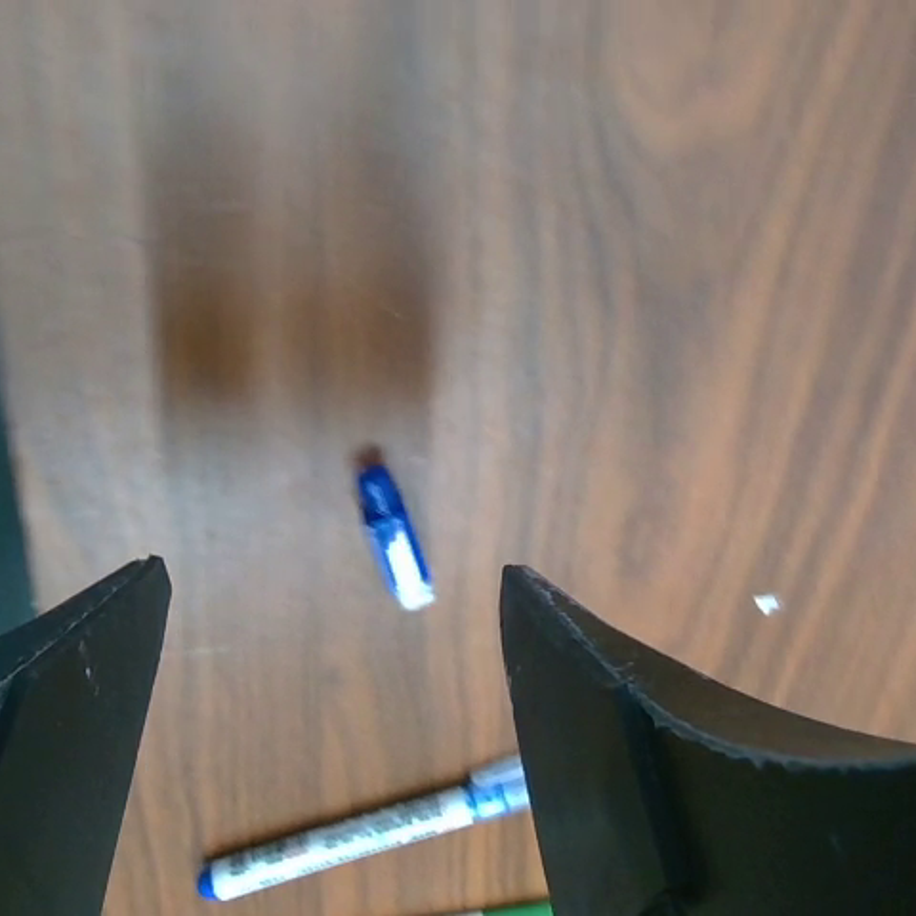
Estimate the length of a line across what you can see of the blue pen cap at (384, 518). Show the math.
Actual span ≈ 4.1 cm
Edge pixels: (365, 468), (419, 607)
Span in the image = √((419 - 365)² + (607 - 468)²) = 149 px
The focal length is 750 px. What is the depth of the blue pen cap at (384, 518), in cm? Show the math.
Depth = focal length × actual span / span in the image = 750 × 4.1 / 149 = 20.6 cm
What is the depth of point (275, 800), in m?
0.238
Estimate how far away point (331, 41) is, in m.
0.158
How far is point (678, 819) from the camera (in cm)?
6.9
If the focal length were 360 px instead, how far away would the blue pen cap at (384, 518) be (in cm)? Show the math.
Depth = focal length × actual span / span in the image = 360 × 4.1 / 149 = 9.9 cm
